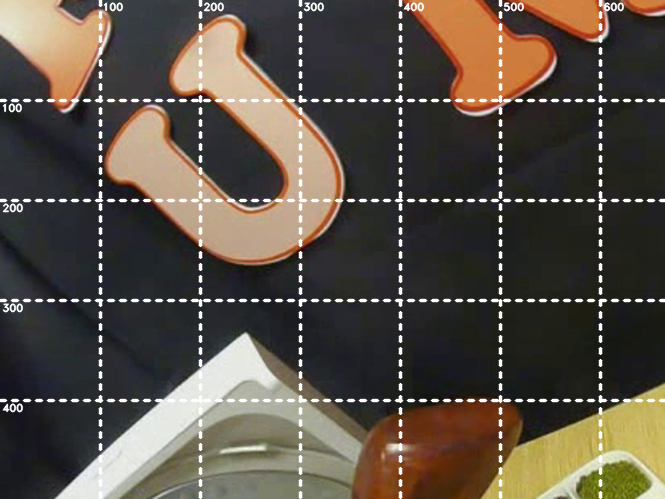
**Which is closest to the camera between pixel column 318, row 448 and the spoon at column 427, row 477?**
The spoon at column 427, row 477.

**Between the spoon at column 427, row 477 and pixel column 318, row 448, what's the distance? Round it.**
About 0.16 m.

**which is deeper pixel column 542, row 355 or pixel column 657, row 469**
Pixel column 542, row 355.

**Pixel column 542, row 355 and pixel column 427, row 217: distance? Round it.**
About 0.25 m.

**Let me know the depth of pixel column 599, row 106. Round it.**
About 0.45 m.

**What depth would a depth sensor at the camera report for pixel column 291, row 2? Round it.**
About 0.50 m.

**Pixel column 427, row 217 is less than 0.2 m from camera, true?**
No.

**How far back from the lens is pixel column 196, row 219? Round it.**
About 0.69 m.

